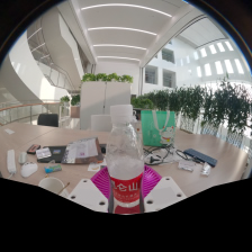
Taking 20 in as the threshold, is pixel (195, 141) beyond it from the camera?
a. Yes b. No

a.

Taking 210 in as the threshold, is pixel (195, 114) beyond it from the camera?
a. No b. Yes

a.

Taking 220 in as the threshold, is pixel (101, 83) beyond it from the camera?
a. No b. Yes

a.

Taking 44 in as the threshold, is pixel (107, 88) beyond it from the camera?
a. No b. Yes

b.

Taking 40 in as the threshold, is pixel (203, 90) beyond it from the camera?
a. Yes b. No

a.

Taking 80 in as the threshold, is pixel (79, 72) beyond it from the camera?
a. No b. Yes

b.

